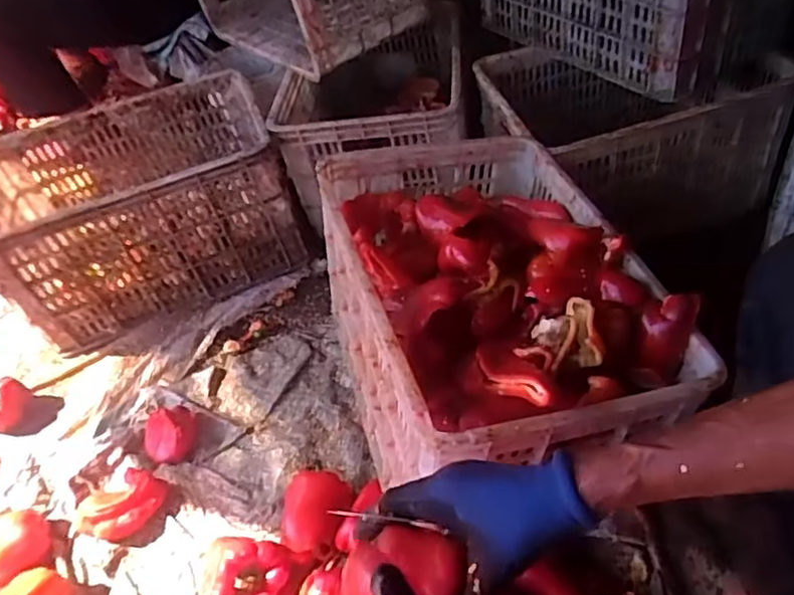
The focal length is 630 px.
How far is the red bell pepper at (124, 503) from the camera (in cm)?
91.6
